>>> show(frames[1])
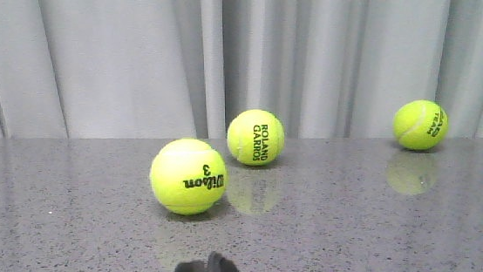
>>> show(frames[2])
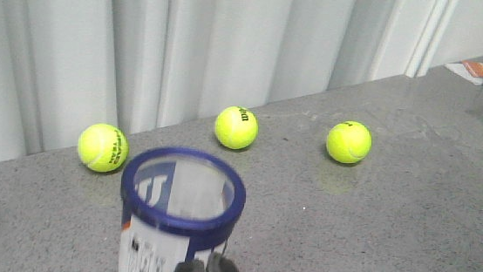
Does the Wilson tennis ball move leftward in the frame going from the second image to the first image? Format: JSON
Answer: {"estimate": "no"}
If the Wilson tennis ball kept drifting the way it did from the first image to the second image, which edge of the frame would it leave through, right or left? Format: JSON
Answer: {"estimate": "left"}
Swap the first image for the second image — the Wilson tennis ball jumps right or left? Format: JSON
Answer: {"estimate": "left"}
